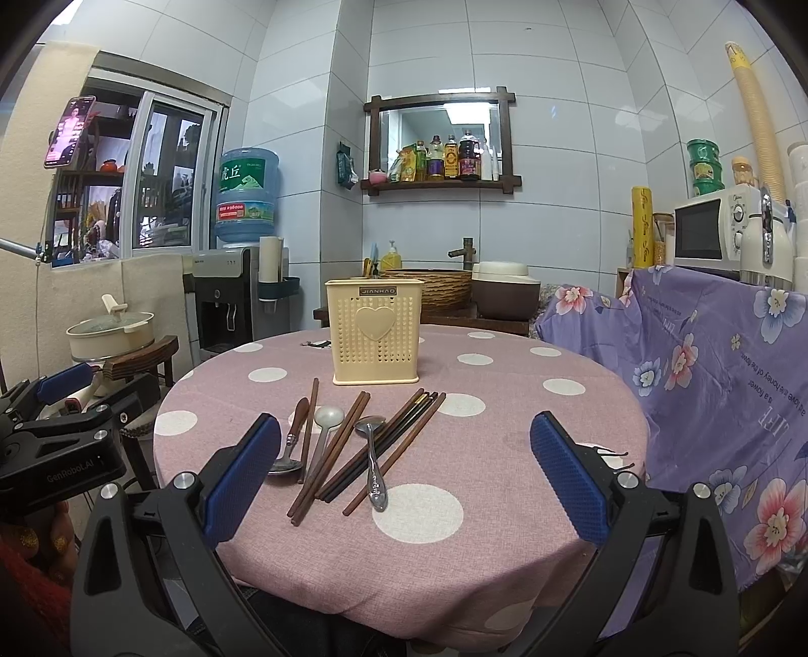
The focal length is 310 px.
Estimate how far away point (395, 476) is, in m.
0.257
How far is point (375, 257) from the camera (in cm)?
153.2
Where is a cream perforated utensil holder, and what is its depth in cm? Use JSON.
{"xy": [374, 331], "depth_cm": 45.0}
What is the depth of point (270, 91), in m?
1.102
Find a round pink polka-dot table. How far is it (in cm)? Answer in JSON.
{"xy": [454, 546], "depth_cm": 17.4}
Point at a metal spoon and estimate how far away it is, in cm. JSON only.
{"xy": [373, 458], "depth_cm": 27.3}
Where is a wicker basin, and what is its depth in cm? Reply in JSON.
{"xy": [444, 288], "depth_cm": 107.9}
